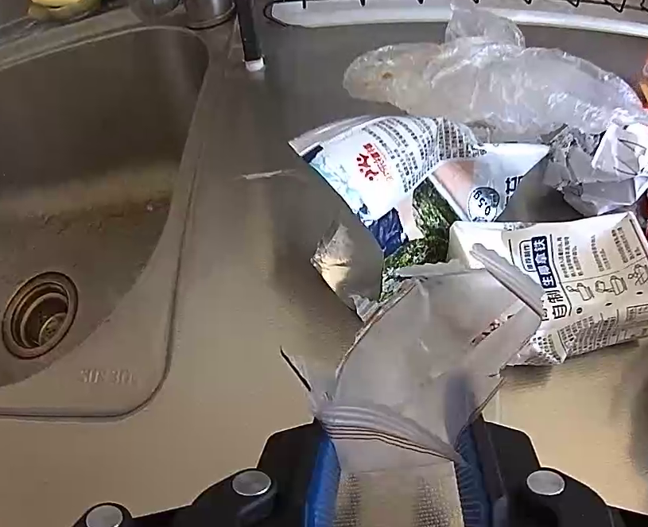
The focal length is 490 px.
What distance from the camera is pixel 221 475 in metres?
0.160

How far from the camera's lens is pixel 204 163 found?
0.850ft

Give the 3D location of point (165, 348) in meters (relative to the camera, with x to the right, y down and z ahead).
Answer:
(-0.067, 0.035, 0.196)

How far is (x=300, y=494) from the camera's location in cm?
7.5

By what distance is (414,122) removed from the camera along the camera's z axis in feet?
0.582

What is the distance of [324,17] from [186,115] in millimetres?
238

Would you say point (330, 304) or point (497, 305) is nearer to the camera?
point (497, 305)

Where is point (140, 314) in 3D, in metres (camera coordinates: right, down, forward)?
(-0.084, 0.023, 0.212)

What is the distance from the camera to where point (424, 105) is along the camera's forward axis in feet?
0.622

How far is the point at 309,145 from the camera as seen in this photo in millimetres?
166

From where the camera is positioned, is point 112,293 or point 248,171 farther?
point 112,293

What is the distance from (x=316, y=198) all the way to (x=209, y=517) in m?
0.183

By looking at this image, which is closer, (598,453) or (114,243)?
(598,453)

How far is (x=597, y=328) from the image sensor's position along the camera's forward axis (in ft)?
0.524

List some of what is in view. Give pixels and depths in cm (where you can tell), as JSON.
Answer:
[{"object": "clear plastic bag", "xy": [424, 361]}, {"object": "sink", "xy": [2, 234], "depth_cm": 56.1}, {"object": "steel kitchen counter", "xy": [209, 456], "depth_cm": 16.5}, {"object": "white carton", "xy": [591, 289], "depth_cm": 16.7}]

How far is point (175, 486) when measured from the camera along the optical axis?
159 millimetres

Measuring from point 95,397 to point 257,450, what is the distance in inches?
3.04

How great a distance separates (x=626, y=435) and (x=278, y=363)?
137mm
